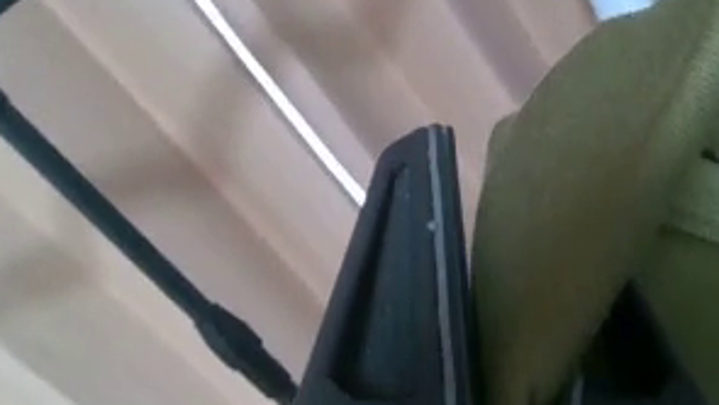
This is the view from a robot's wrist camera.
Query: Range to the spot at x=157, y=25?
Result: 28.7 in
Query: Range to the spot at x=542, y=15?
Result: 32.5 in
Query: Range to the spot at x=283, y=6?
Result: 29.5 in
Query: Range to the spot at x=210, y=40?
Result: 29.3 in
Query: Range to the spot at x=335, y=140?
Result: 32.5 in
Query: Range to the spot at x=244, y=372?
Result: 24.8 in
